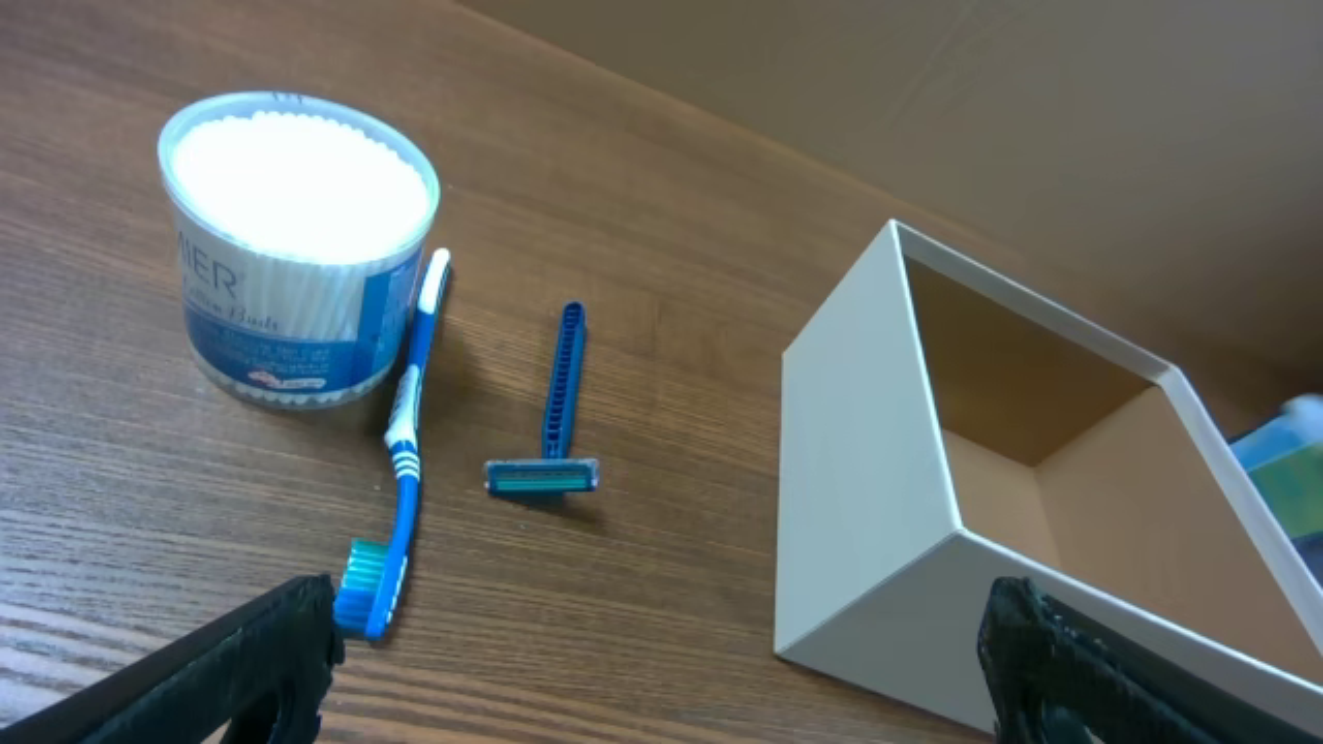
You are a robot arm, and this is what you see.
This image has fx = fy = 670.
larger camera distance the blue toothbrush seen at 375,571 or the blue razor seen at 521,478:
The blue razor.
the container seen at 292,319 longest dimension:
11.0 cm.
